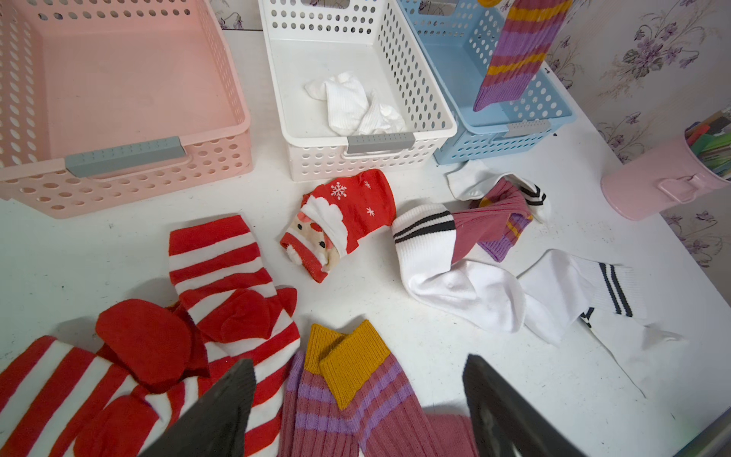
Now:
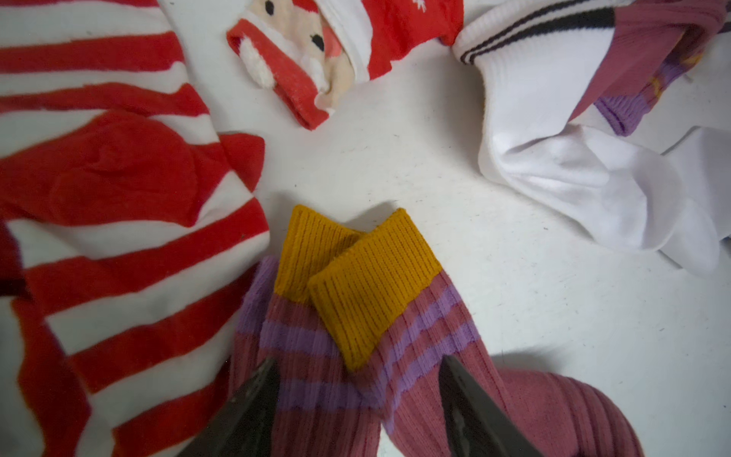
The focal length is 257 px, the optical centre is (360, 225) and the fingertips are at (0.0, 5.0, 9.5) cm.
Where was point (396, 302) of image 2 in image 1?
[364, 373]
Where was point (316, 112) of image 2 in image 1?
[321, 274]
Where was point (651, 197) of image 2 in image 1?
[512, 300]
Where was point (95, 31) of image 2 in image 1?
[226, 249]
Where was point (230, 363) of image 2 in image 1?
[283, 407]
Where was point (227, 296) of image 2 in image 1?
[282, 372]
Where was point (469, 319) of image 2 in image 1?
[407, 382]
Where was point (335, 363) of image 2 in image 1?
[333, 406]
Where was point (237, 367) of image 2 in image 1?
[287, 409]
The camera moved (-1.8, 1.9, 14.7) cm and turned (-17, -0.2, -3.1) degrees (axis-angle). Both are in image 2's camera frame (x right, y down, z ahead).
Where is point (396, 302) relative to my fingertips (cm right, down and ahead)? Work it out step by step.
In image 1: (364, 373)
Lens distortion: small
Without the rotation = (364, 373) rotated by (17, 0.2, 3.1) degrees = (359, 284)
Parallax in x = 359 - 396 = -37 px
Pixels from centre = 359 - 360 = -1 px
Depth = (focal length * move right - pixels from centre * move ahead) / parallax = (257 * (-1.8) - (-1) * 14.7) / (-37) = (-462.6 - (-14.7)) / (-37) = -447.9 / (-37) = 12.1 cm
Right of the camera ≈ 1.7 cm
Down from the camera ≈ 3.4 cm
From the fingertips = (right, down, depth) - fingertips = (1.7, 3.4, 12.1) - (0.0, 5.0, 9.5) = (1.7, -1.6, 2.6) cm
Between the fingers? no
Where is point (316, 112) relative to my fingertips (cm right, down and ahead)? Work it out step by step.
In image 1: (321, 274)
Lens distortion: small, but non-square pixels can throw off triangulation
Depth by eye ≈ 13.0 cm
Right of the camera ≈ -2.3 cm
Down from the camera ≈ -5.3 cm
From the fingertips = (right, down, depth) - fingertips = (-2.3, -5.3, 13.0) - (0.0, 5.0, 9.5) = (-2.3, -10.3, 3.5) cm
Between the fingers? no
